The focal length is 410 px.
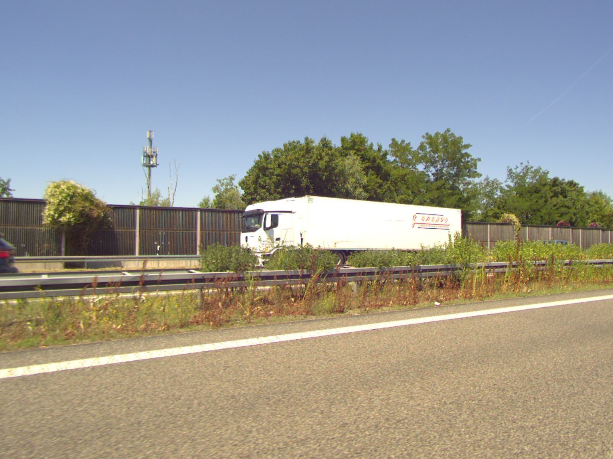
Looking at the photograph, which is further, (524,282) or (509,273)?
(509,273)

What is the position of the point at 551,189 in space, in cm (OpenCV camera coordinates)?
(3346, -527, 5761)

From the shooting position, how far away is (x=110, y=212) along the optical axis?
25.8 m

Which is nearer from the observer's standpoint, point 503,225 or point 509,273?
point 509,273

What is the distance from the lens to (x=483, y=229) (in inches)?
1793

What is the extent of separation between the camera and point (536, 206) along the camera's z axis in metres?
58.0

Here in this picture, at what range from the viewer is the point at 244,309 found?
6.95 m

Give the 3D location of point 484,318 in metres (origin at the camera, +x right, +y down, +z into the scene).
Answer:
(3.15, 1.52, 7.41)

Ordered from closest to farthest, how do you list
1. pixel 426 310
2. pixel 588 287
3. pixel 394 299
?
pixel 426 310 < pixel 394 299 < pixel 588 287

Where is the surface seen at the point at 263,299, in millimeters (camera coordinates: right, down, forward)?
(-798, 1257, 7617)

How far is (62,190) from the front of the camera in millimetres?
22575

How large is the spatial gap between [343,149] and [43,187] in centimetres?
2754

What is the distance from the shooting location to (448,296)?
9.68 metres

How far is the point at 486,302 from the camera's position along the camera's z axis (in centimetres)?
910

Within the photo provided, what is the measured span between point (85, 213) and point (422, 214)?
70.6 ft

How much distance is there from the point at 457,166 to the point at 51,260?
40.4m

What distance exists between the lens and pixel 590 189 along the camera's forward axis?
68531 mm

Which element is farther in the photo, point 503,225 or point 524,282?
point 503,225

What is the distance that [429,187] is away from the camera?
141ft

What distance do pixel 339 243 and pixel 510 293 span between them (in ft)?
46.0

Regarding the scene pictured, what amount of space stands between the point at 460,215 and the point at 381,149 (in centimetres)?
1259

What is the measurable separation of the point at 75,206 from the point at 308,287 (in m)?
19.0

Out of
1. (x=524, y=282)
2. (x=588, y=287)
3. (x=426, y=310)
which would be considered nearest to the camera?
(x=426, y=310)
